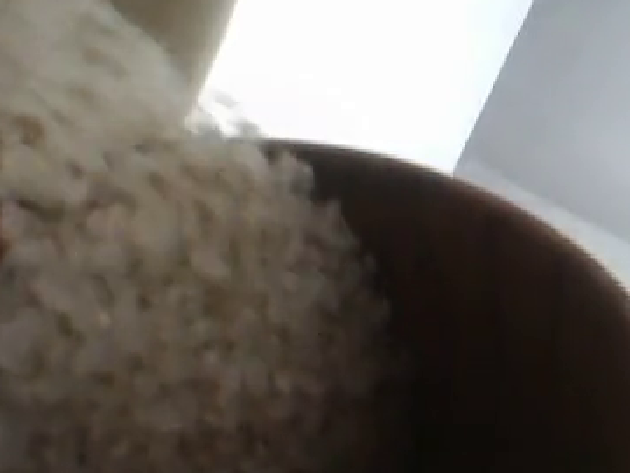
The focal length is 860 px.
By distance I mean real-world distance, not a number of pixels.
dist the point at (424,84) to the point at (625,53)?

20.6 centimeters

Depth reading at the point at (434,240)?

11.6 centimeters

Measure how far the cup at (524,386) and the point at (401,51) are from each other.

25.6 centimeters

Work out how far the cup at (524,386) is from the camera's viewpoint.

10.9 centimeters

